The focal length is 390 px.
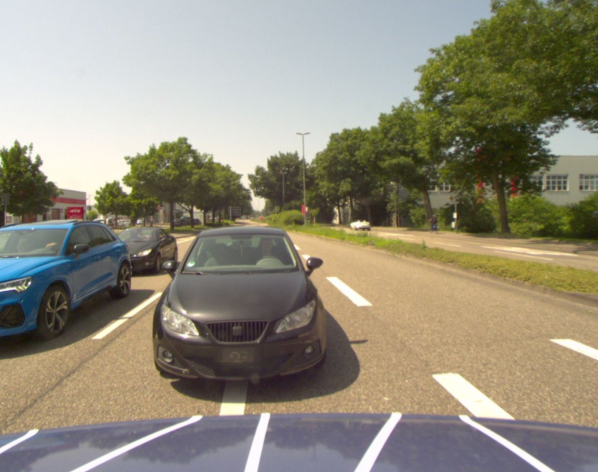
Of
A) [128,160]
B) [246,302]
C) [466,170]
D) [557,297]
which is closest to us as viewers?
[246,302]

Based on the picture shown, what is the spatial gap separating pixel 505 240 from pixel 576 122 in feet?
28.0

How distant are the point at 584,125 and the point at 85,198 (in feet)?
252

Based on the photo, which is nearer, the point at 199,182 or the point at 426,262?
the point at 426,262

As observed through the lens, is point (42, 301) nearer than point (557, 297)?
Yes

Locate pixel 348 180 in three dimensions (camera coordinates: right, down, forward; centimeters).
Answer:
(713, -865, 6005)

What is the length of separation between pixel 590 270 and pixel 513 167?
16.7m

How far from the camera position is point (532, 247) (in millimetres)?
21088

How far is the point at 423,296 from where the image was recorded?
8058mm

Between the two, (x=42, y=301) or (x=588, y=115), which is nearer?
(x=42, y=301)

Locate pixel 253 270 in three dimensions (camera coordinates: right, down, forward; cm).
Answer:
(-66, 47, 536)

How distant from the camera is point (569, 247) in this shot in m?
20.8

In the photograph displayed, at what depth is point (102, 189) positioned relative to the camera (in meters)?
54.4

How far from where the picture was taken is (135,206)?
5634 centimetres

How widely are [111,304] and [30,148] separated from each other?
33.5 metres

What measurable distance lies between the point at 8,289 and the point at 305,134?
3799 centimetres

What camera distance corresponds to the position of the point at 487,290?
848cm

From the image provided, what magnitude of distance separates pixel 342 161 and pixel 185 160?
2730cm

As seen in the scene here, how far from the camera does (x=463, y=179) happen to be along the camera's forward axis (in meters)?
34.3

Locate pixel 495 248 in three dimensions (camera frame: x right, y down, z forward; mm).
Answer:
(9978, 603, 21036)

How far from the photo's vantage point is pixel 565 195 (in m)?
74.4

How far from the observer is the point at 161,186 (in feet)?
135

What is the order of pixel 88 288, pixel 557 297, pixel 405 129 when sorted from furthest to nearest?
pixel 405 129 > pixel 557 297 > pixel 88 288
